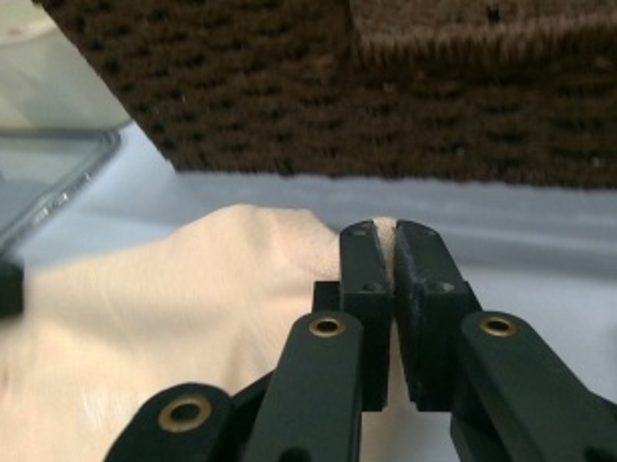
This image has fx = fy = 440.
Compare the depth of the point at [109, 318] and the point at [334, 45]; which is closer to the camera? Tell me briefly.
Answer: Should be the point at [334, 45].
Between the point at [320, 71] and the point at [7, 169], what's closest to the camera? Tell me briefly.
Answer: That's the point at [320, 71].
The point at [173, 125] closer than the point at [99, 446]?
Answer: no
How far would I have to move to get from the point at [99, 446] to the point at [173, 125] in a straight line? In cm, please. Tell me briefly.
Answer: About 15.4 centimeters, straight-line.
